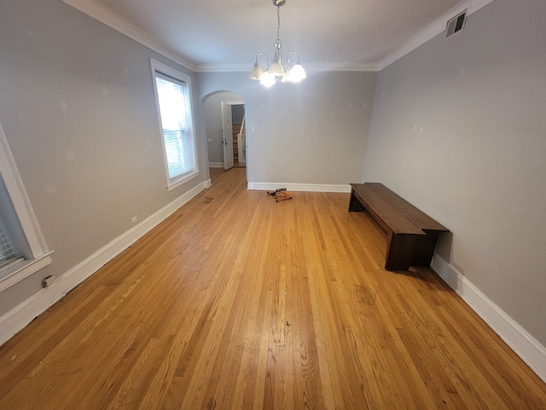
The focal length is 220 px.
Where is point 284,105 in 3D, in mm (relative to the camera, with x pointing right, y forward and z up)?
(229, 4305, 1973)

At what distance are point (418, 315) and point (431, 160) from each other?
1.61 metres

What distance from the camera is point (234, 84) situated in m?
4.19

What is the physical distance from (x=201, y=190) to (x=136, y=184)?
2.02 meters

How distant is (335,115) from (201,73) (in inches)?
108

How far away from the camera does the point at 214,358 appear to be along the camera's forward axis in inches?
53.2

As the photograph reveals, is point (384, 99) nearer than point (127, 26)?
No

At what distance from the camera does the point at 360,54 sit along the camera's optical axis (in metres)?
3.39

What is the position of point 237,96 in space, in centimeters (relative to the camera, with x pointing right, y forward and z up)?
(-112, 685, 341)

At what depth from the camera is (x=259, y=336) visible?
150 cm

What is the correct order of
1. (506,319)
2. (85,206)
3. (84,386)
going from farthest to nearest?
(85,206), (506,319), (84,386)

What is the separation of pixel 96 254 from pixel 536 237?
136 inches

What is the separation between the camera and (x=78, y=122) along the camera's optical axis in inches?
74.6

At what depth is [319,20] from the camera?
227 centimetres

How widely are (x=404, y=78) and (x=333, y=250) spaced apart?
2.58 meters

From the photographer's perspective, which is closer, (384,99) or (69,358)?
(69,358)

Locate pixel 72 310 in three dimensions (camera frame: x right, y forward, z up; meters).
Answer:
(-1.56, 1.68, -0.82)

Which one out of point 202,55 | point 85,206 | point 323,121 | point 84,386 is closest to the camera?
point 84,386

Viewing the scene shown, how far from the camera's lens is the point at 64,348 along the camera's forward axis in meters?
1.39

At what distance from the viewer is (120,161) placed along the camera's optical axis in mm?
2416

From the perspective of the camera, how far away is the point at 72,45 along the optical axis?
71.3 inches

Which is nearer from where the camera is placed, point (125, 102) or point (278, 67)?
point (278, 67)

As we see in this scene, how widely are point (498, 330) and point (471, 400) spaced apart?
680mm
